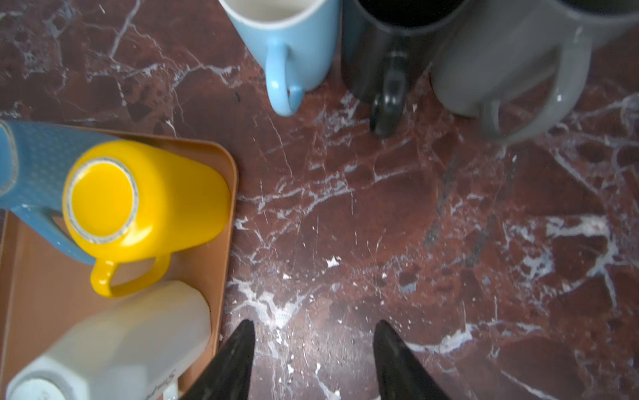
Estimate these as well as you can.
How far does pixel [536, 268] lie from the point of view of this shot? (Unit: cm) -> 20.7
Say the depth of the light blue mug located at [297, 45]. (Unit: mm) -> 149
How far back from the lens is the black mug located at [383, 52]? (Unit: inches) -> 5.9
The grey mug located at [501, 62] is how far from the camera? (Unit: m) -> 0.146
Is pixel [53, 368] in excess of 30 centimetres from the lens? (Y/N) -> N
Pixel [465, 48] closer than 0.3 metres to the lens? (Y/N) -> Y
